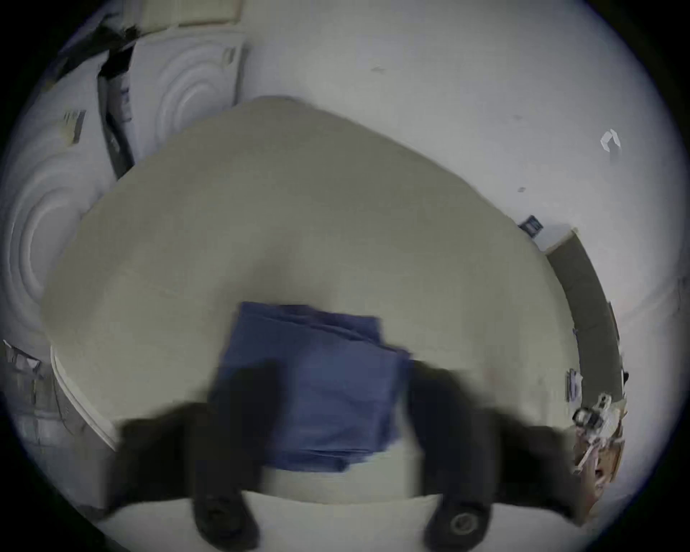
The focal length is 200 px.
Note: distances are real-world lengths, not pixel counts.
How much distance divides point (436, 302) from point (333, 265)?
0.212 m

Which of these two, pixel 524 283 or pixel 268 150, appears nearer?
pixel 268 150

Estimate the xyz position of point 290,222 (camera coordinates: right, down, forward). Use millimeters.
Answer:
(-96, -96, 343)

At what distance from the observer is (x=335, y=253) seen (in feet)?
1.129

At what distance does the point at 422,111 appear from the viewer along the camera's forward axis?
2.171 ft

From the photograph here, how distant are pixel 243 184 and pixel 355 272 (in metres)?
0.283

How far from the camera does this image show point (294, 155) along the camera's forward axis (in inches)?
17.91

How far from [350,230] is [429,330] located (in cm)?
23.6

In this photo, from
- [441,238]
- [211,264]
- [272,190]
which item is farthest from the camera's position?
[441,238]

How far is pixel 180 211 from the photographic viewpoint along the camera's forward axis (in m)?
0.273

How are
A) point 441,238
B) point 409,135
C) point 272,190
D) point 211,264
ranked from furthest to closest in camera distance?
point 409,135
point 441,238
point 272,190
point 211,264

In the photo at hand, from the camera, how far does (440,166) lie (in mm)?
856

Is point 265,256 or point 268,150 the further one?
point 268,150

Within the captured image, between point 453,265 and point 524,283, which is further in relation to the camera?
point 524,283

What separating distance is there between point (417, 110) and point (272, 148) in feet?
2.227

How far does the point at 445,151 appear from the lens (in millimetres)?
785

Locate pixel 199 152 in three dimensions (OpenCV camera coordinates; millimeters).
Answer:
(-363, -311, 359)

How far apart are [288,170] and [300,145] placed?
15.2 centimetres

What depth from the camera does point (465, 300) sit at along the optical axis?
0.402 m

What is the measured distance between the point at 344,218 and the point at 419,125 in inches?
29.06

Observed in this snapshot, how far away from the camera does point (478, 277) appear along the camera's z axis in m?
0.467

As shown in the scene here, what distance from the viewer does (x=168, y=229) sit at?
250mm

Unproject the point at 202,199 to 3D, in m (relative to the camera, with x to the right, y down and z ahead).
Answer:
(-0.266, -0.144, 0.302)
